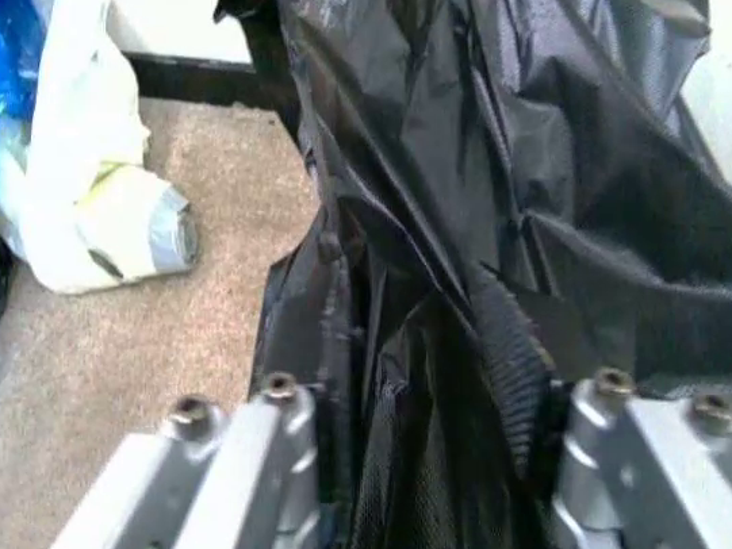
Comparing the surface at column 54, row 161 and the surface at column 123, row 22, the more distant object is the surface at column 123, row 22.
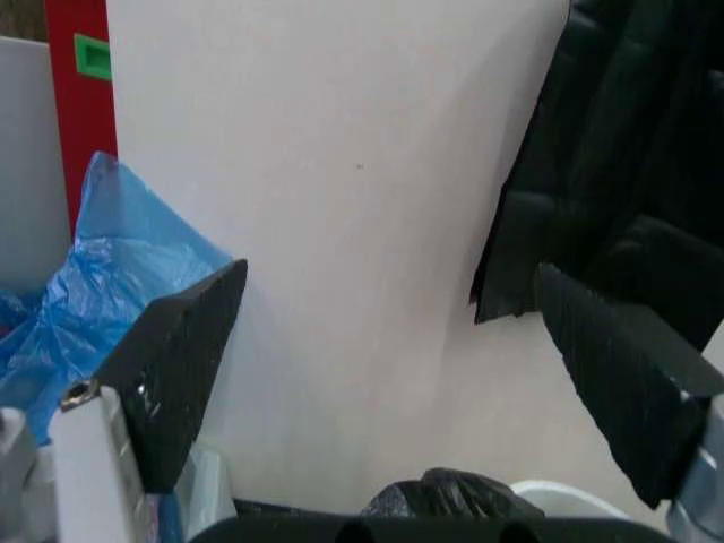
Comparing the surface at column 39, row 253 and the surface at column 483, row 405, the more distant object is the surface at column 39, row 253.
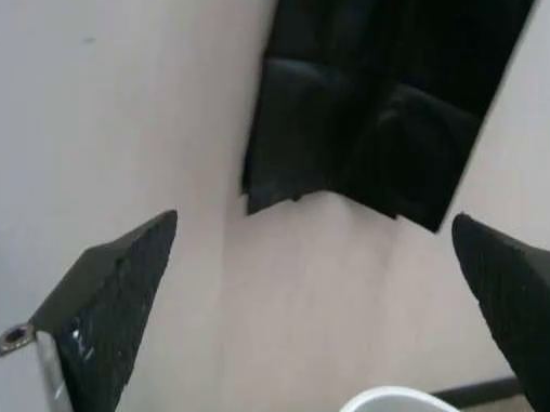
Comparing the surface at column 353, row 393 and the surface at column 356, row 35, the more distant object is the surface at column 353, row 393.
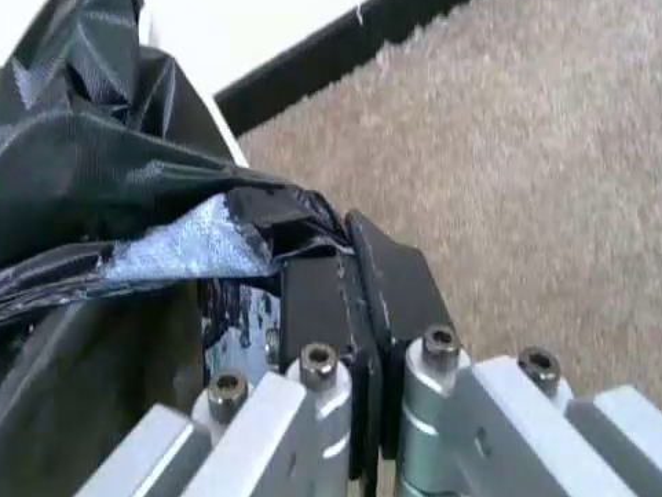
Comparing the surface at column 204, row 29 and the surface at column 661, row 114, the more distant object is the surface at column 204, row 29.
